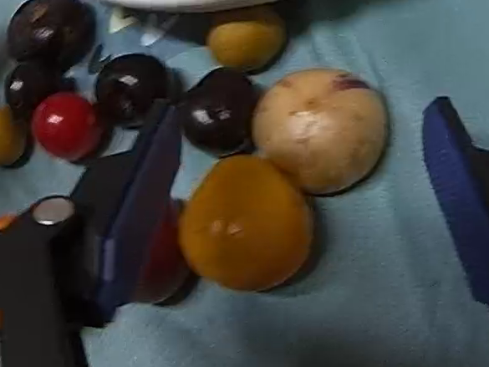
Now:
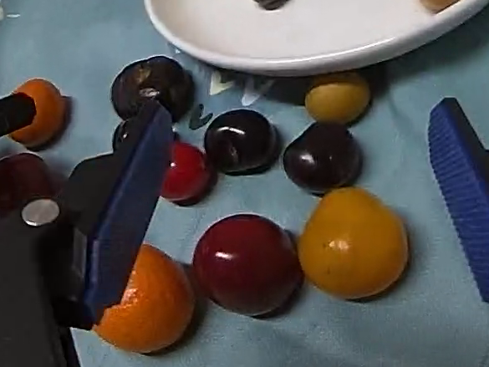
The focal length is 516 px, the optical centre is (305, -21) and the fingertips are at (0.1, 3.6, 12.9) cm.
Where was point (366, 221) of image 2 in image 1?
[264, 198]
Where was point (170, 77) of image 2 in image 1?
[66, 14]
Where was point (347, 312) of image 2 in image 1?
[247, 305]
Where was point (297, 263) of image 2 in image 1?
[180, 244]
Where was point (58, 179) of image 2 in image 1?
out of view
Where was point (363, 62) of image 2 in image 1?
out of view
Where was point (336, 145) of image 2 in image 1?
[238, 99]
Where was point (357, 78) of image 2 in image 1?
[269, 14]
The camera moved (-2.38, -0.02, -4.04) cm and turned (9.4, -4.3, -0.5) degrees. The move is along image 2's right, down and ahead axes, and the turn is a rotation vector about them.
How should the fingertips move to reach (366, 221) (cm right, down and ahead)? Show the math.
Match in image 1: (264, 198)
Lens distortion: significant, but it mostly cancels in the depth
Corrected for the turn = (264, 198) rotated by (-9.4, 4.3, 0.5) degrees = (299, 305)
Shift in y = 305 - 221 = 84 px
Pixels from centre = 305 - (-21) = 326 px
Depth = (focal length × move down - pixels from centre × move ahead) / shift = (516 × (-0.02) - 326 × (-4.04)) / 84 = (-10.32 - (-1317.04)) / 84 = 1306.72 / 84 = 15.6 cm
Right of the camera ≈ 2.0 cm
Down from the camera ≈ 8.0 cm
From the fingertips = (right, down, depth) - fingertips = (2.0, 8.0, 15.6) - (0.1, 3.6, 12.9) = (1.9, 4.4, 2.7) cm
Between the fingers? no
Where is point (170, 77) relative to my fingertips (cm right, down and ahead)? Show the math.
Match in image 1: (66, 14)
Lens distortion: too large to triangulate
Estimated depth ≈ 26.2 cm
Right of the camera ≈ -7.1 cm
Down from the camera ≈ 5.2 cm
From the fingertips = (right, down, depth) - fingertips = (-7.1, 5.2, 26.2) - (0.1, 3.6, 12.9) = (-7.2, 1.6, 13.3) cm
Between the fingers? no
